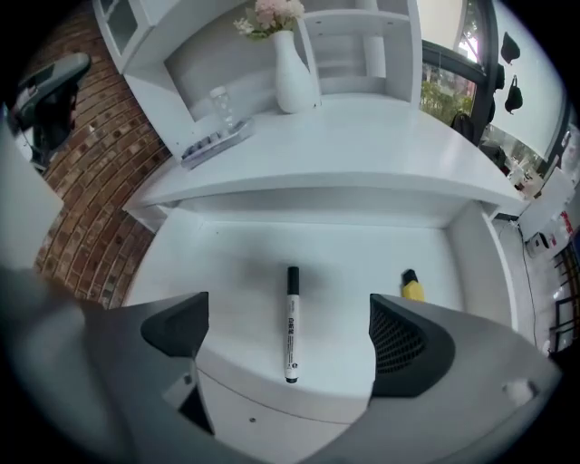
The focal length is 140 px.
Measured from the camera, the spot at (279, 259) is 0.210 metres away.
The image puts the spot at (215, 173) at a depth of 0.165 metres.
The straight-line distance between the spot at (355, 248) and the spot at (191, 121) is 0.979 metres.
